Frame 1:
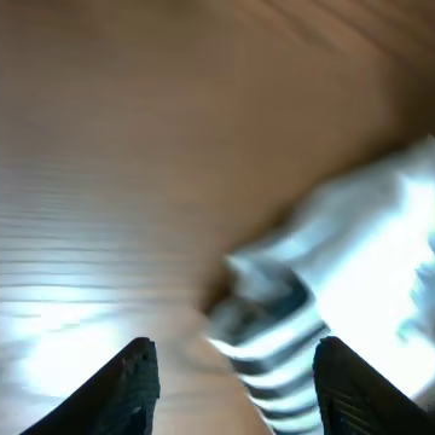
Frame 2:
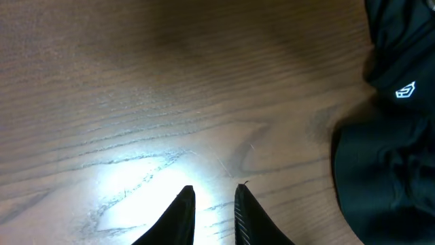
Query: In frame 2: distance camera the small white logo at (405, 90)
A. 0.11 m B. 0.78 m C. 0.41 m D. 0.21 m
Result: D
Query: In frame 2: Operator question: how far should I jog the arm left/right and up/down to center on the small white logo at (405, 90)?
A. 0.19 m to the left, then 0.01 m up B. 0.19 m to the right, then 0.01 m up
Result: B
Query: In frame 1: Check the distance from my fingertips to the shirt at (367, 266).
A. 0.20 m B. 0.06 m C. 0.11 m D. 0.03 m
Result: A
